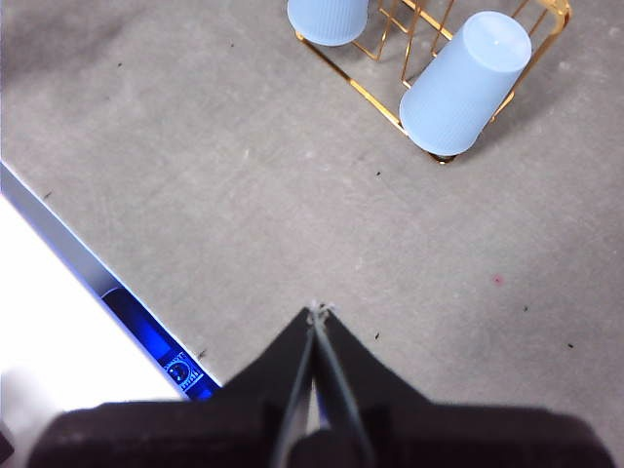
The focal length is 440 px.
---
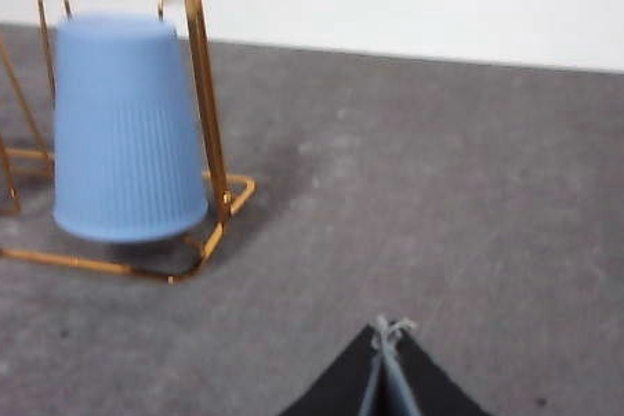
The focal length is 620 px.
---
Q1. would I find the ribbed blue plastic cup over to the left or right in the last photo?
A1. left

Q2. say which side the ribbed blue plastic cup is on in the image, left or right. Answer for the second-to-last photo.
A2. right

